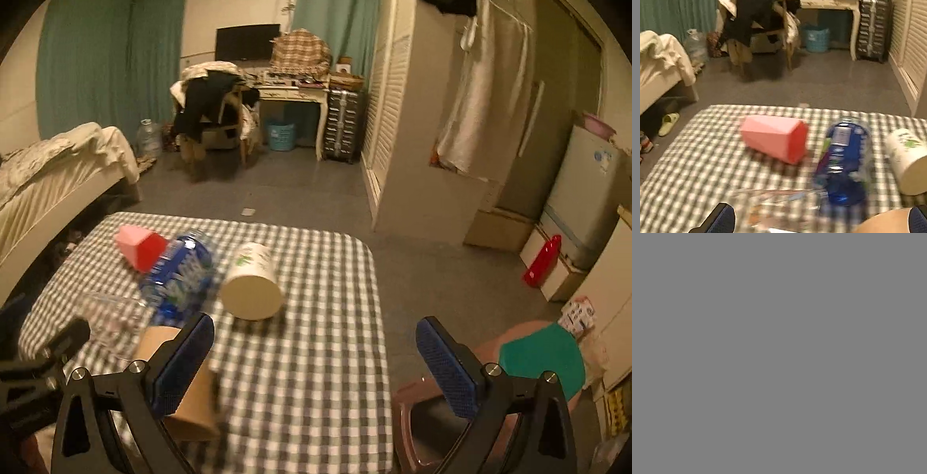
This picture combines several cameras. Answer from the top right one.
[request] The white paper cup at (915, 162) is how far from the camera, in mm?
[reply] 216
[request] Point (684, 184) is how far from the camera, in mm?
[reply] 297
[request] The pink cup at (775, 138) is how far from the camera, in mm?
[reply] 294
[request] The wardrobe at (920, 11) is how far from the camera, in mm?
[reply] 1237
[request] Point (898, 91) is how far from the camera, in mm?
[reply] 1611
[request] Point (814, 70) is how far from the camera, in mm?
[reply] 2034
